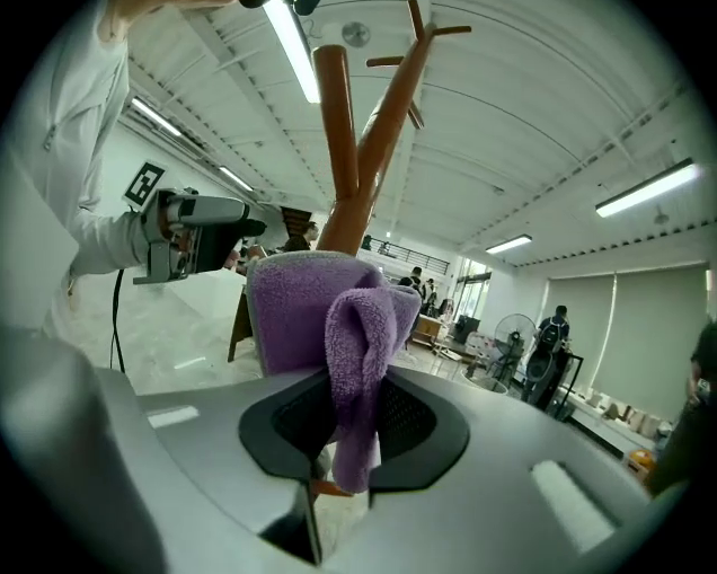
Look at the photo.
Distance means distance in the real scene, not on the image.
straight-line distance pixel 408,217 to pixel 233,171	4.45 m
pixel 408,217 distance from lens	3.55 m
pixel 282,165 depth estimate	2.79 m
depth reading for pixel 382,202	3.29 m
